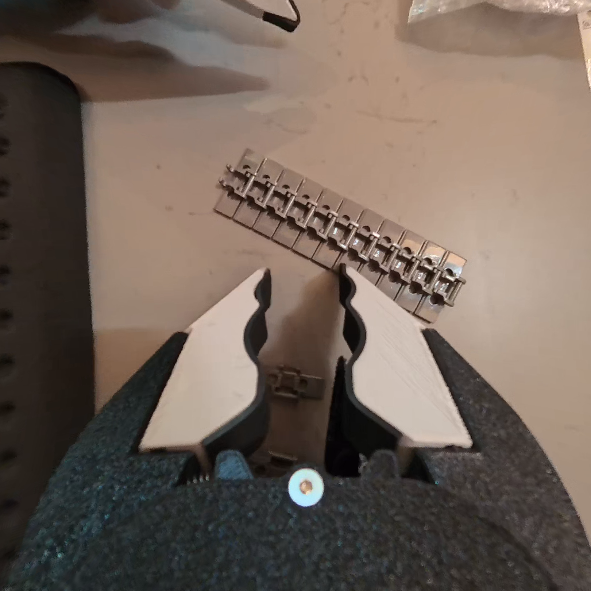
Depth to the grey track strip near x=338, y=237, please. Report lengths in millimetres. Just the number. 155
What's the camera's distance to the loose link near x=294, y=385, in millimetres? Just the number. 150
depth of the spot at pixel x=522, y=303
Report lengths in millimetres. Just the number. 149
